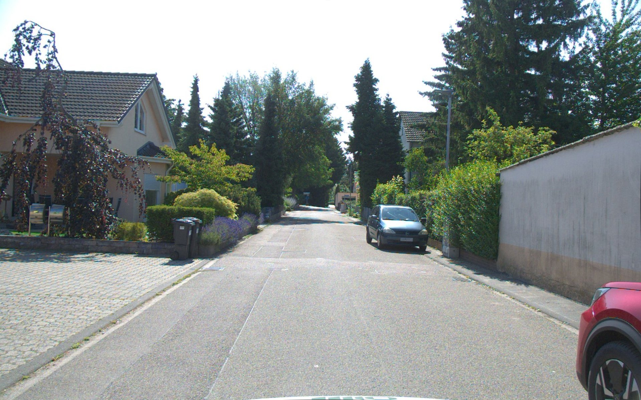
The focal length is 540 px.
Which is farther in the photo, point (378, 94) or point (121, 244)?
point (378, 94)

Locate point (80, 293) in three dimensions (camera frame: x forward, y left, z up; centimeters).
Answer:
(831, 378, -143)

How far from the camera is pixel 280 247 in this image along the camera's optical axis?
1685 cm

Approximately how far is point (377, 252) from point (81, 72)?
54.1 ft

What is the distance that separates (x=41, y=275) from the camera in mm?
10050

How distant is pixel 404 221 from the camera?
17.9 metres

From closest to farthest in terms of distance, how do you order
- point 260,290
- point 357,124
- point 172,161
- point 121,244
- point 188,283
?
point 260,290 → point 188,283 → point 121,244 → point 172,161 → point 357,124

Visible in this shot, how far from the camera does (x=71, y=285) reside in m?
9.06

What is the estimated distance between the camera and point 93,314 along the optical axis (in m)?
6.90

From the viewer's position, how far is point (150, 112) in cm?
2587

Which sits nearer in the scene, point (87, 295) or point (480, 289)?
point (87, 295)

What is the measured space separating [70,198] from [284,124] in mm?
28029

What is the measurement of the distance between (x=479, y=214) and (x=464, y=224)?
1609mm

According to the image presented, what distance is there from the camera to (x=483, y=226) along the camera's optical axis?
1338 cm

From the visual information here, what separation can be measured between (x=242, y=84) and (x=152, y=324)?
1507 inches

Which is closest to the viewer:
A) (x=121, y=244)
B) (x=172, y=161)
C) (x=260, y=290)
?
(x=260, y=290)

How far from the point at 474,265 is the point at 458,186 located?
216 centimetres

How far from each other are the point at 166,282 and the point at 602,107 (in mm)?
26758

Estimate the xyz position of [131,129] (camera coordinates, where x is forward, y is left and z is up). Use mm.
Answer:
(23162, 8347, 2747)

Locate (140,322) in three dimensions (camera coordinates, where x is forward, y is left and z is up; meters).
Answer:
(6.64, 2.29, -1.48)

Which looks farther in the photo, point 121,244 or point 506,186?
point 121,244

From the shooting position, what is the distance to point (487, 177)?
43.0 feet

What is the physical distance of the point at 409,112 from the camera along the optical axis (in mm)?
52095
